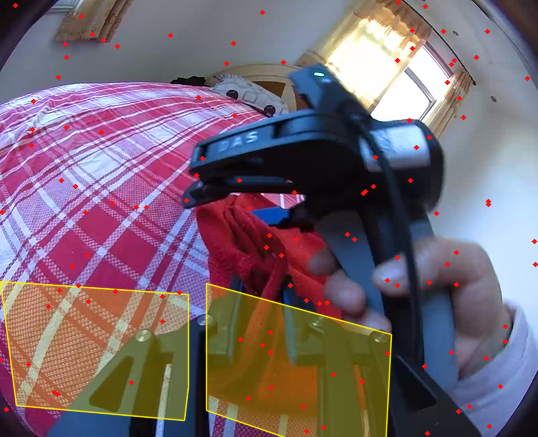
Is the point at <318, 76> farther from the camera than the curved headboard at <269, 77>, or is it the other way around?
the curved headboard at <269, 77>

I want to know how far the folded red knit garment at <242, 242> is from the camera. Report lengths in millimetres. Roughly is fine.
149 millimetres

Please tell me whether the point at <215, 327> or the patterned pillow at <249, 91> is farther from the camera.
the patterned pillow at <249, 91>

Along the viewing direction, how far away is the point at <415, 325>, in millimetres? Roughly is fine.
61 millimetres

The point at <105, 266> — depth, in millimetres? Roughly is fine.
117 millimetres

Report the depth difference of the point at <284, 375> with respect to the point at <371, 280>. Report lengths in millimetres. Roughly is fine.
27 millimetres

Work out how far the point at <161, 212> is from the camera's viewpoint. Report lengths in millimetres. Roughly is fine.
190 millimetres

